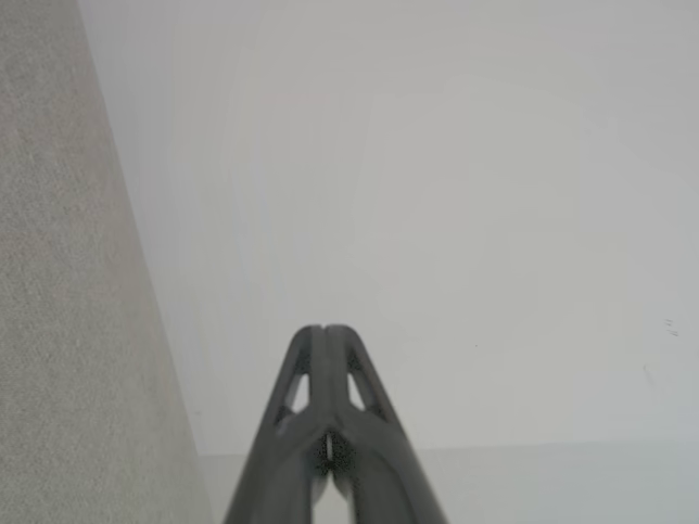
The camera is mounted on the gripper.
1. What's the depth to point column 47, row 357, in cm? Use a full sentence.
The distance from the camera to point column 47, row 357 is 25.7 centimeters.
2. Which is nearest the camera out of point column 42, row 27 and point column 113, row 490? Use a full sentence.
Of point column 42, row 27 and point column 113, row 490, the camera is closer to point column 42, row 27.
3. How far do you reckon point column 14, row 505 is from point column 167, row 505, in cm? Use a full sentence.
Going straight from point column 14, row 505 to point column 167, row 505 covers 25.1 centimeters.
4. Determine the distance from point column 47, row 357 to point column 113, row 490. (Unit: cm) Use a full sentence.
The estimated distance from point column 113, row 490 to point column 47, row 357 is 12.5 centimeters.
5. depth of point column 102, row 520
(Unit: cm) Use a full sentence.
From where the picture was taken, point column 102, row 520 is about 31.4 centimeters away.
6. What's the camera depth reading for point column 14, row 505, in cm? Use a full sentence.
In this image, the depth of point column 14, row 505 is roughly 22.6 centimeters.
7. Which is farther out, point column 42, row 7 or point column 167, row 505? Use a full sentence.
In this photo, of point column 42, row 7 and point column 167, row 505, the more distant one is point column 167, row 505.
